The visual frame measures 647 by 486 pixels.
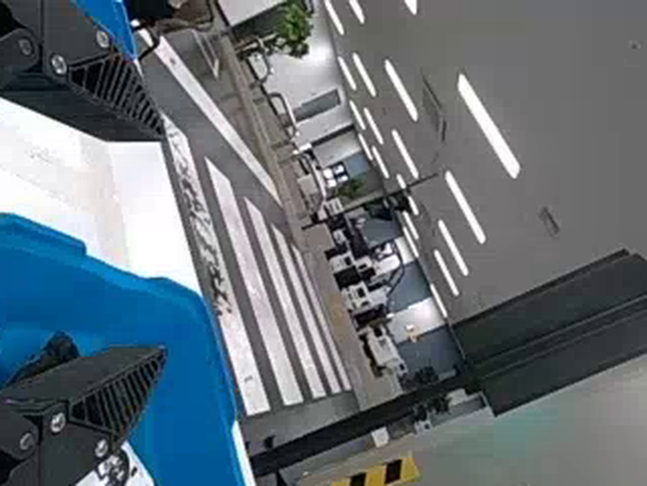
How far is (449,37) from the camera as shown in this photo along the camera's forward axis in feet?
15.28

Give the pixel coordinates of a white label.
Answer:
[120, 464]

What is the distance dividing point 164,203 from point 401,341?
9544 millimetres

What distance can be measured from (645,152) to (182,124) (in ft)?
11.00

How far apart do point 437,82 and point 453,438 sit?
15.173 ft

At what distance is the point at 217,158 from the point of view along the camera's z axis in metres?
4.38

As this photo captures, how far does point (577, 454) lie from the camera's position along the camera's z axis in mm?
1988

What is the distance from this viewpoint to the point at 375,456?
240.5 cm

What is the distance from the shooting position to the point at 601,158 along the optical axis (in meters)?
3.05

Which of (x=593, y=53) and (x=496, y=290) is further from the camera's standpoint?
(x=496, y=290)

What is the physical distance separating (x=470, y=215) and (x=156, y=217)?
6.36 m

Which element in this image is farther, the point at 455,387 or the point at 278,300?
the point at 278,300

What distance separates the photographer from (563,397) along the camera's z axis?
2.07 m

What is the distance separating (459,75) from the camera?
4805 millimetres

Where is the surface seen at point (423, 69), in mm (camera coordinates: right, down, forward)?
(1343, -2328, 5891)

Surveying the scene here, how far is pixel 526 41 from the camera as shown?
3.33 meters

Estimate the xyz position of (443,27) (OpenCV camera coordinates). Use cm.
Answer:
(129.4, -232.3, 470.8)
